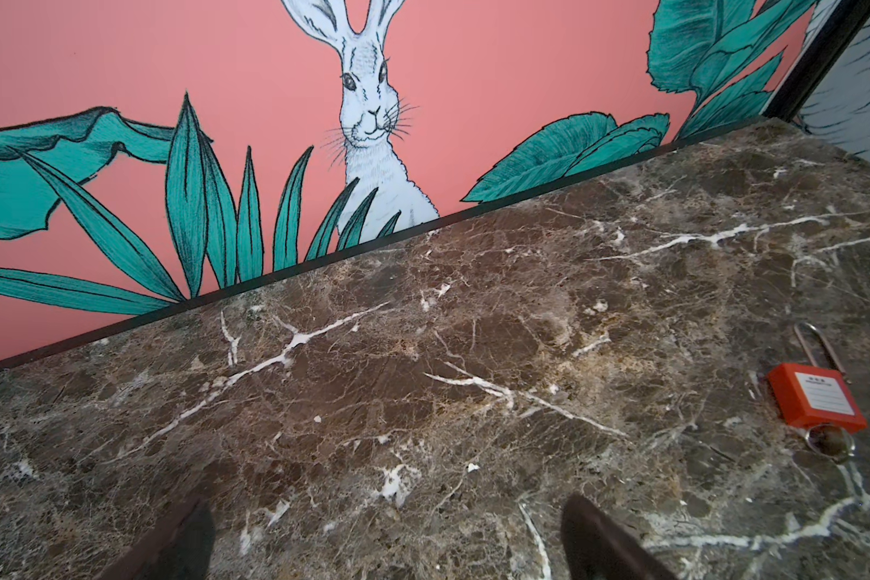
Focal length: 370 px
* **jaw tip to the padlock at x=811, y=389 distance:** 38.9 cm
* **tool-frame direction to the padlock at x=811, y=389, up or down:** down
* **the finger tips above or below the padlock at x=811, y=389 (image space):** below
